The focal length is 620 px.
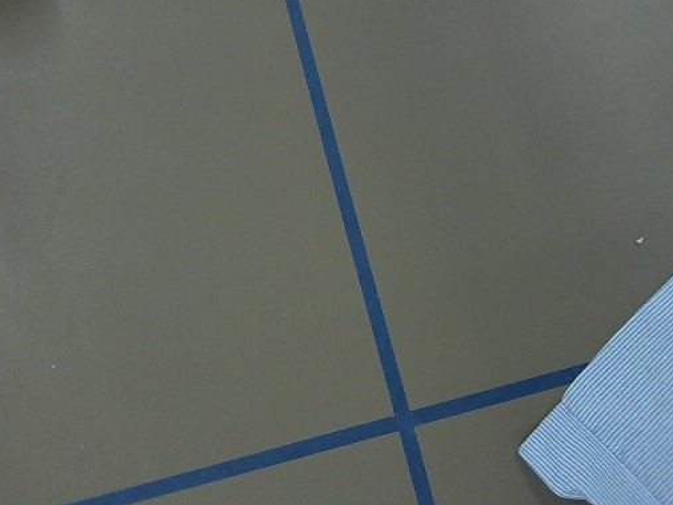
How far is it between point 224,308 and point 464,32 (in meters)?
0.266

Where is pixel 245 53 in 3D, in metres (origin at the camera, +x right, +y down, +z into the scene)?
(-0.068, -0.149, 0.470)

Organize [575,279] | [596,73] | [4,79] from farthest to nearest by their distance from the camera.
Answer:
[4,79]
[596,73]
[575,279]

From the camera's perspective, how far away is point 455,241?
0.421m

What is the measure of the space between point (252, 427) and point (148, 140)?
21.9 centimetres

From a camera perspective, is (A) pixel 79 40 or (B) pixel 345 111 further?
(A) pixel 79 40

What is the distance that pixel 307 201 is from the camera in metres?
0.438

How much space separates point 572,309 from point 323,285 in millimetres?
167

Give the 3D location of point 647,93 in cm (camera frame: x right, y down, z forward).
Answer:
(22.2, -11.4, 43.2)

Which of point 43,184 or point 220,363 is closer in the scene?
point 220,363

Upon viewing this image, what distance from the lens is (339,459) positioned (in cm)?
39.5

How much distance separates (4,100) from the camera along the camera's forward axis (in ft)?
1.575

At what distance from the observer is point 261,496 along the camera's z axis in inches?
15.54

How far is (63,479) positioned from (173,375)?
0.094 meters

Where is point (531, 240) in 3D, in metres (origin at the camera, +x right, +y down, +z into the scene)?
(0.133, -0.008, 0.416)

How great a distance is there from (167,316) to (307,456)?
0.437 ft

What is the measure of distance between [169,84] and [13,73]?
0.122 m

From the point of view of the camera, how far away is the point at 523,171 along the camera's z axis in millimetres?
428

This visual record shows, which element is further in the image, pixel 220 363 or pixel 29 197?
pixel 29 197

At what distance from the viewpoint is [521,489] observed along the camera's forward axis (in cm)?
38.0

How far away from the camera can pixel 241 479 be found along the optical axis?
0.398m

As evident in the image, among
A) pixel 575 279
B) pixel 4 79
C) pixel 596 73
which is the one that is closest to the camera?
pixel 575 279

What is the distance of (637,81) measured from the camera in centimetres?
43.5
